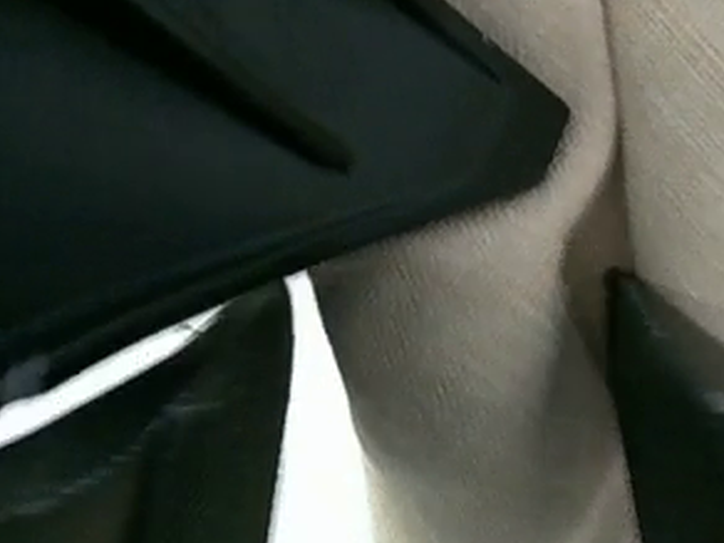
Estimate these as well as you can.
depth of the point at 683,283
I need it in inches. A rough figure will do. 6 in.
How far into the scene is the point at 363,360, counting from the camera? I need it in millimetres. 151 mm.
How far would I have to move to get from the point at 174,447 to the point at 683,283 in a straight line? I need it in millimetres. 81 mm.
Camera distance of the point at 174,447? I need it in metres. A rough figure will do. 0.10 m.
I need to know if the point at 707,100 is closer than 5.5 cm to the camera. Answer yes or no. No.
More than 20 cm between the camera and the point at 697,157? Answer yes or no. No.
